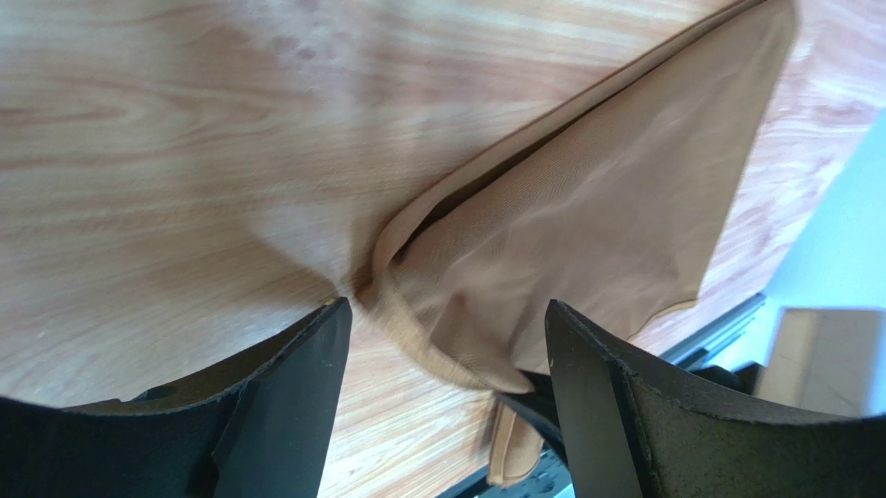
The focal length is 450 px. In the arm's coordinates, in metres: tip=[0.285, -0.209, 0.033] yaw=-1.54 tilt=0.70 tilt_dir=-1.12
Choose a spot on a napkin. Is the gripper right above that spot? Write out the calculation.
Napkin: at (603, 207)
Going straight down, the gripper lands at: (415, 281)
Gap right in the image ≈ 0.119 m
Gap up in the image ≈ -0.012 m (measured in the arm's xy plane; from this camera angle, the point appears above the landing spot)
Image right, in the arm's axes = (cos(yaw), sin(yaw)) = (cos(-1.54), sin(-1.54)) = (0.031, -1.000)
Image up, in the arm's axes = (-sin(yaw), cos(yaw)) = (1.000, 0.031)
Move = gap right × image right + gap up × image up = 0.119 × (0.031, -1.000) + (-0.012) × (1.000, 0.031) = (-0.008, -0.119) m
Target = tip + move = (0.285, -0.209) + (-0.008, -0.119) = (0.277, -0.328) m
Distance to move = √((-0.008)² + (-0.119)²) = 0.119 m
Lined up (within 0.02 m)? 0.119 ≥ 0.02, so no
